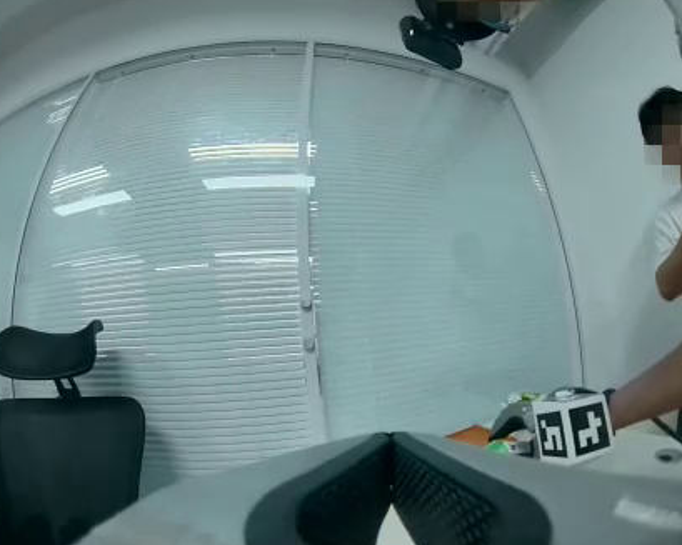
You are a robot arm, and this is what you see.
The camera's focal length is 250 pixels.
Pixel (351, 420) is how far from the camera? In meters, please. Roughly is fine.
roughly 0.62 m
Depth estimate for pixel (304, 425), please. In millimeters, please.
roughly 594 mm
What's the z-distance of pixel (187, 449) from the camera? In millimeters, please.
roughly 543 mm
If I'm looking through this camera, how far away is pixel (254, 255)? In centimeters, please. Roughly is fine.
roughly 68 cm
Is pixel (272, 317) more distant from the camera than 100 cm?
no
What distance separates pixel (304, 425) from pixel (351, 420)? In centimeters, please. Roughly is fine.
roughly 13 cm
